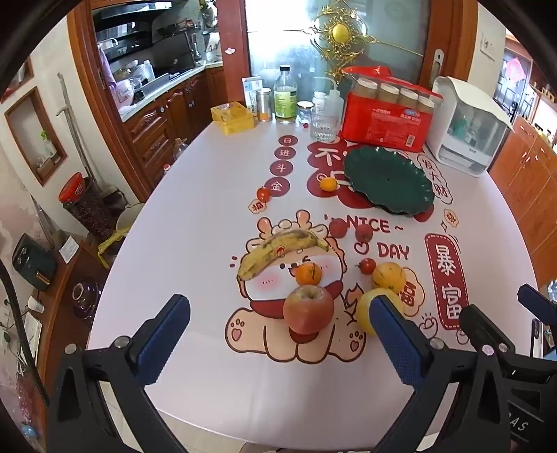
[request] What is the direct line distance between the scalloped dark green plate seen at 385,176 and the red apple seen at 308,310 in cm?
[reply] approx. 39 cm
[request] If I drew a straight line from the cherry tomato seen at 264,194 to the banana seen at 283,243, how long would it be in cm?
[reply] approx. 13 cm
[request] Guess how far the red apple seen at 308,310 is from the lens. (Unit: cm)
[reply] approx. 25 cm
